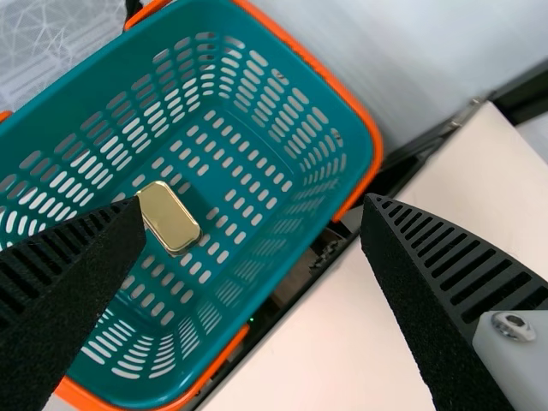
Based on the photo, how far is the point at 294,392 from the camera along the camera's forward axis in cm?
25.7

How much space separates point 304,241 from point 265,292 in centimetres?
5.6

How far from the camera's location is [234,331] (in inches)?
10.86

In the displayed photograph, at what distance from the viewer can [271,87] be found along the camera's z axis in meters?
0.44

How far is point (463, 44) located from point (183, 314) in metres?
0.49

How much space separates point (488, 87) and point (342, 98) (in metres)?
0.18

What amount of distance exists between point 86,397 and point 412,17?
51.8 centimetres

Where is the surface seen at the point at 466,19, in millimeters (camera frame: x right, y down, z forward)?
(214, -202, 369)

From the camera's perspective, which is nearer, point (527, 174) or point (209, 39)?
point (527, 174)

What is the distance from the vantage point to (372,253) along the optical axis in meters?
0.12

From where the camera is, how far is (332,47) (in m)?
0.54

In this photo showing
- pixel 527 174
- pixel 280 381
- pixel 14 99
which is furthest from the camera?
pixel 14 99

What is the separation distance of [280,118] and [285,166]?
87 mm

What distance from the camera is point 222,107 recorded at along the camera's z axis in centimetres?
52.6

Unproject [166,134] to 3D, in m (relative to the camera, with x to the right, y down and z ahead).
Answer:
(-0.156, -0.096, 0.484)

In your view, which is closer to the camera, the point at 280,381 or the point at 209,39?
the point at 280,381

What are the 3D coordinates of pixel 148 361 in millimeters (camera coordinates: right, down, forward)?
(-129, 166, 341)

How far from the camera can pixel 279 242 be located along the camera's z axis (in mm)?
363

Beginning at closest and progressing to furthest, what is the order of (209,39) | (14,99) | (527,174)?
(527,174)
(209,39)
(14,99)

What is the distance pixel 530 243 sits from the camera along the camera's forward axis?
0.33 meters

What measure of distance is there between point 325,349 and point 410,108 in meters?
0.39

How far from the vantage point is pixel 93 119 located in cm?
34.8
